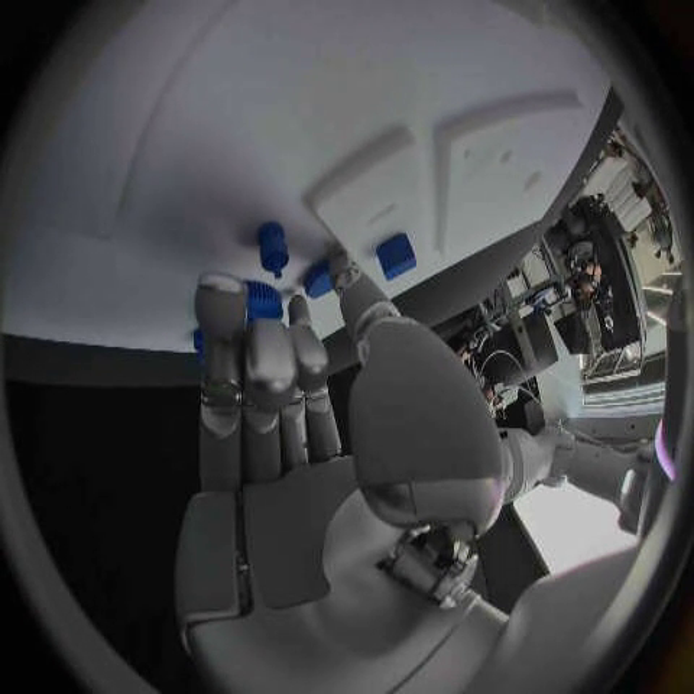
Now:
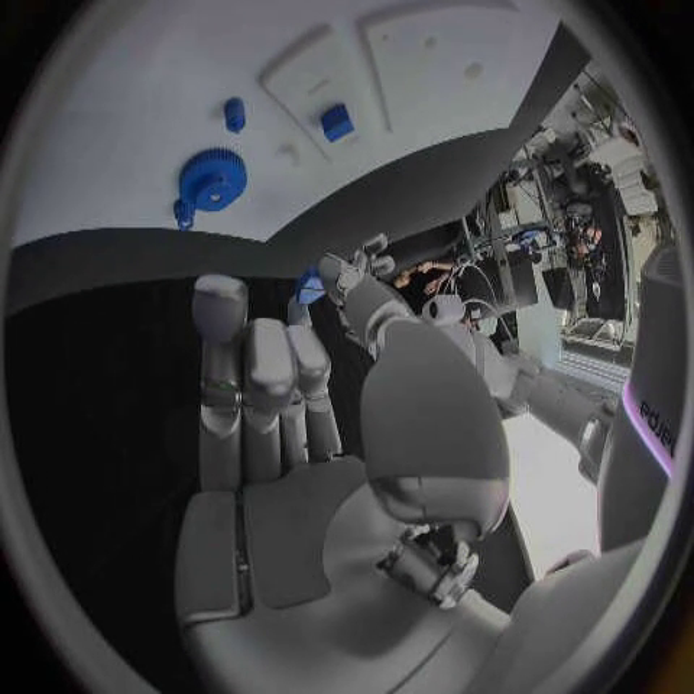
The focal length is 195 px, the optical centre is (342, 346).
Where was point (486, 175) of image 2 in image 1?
[510, 263]
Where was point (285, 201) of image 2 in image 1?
[320, 325]
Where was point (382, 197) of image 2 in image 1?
[414, 306]
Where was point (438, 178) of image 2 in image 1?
[469, 278]
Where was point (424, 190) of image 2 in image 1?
[454, 291]
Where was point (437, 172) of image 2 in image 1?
[469, 274]
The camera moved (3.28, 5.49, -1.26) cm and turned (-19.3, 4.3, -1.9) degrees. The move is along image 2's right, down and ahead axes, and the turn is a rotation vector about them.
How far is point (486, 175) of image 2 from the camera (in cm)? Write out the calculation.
In image 1: (510, 263)
Lens distortion: too large to triangulate
Depth by eye ≈ 25.5 cm
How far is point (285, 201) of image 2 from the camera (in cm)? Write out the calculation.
In image 1: (320, 325)
Lens distortion: too large to triangulate
Depth by eye ≈ 22.3 cm
